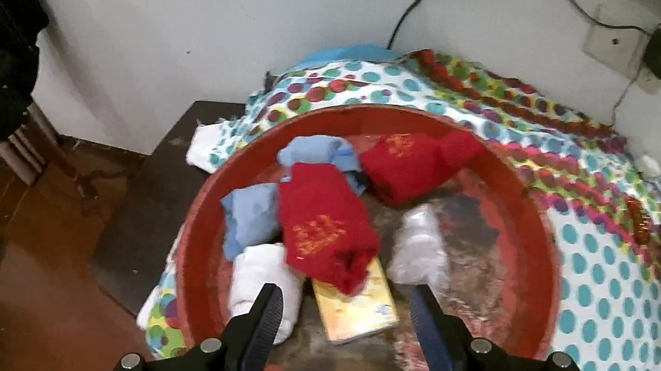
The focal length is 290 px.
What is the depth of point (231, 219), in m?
0.253
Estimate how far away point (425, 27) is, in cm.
34.7
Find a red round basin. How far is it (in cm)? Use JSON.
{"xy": [545, 264], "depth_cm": 20.3}
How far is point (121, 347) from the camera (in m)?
0.579
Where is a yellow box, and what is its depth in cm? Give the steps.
Location: (355, 306)
Endpoints: (319, 314), (390, 290)
Apparent span = sqrt((390 - 319)^2 + (314 - 290)^2) = 75 px
Actual span ≈ 5.4 cm
Depth = focal length * actual span / apparent span = 290 * 5.4 / 75 = 20.9 cm
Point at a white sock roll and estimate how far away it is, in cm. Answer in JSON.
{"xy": [258, 268], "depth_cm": 19.7}
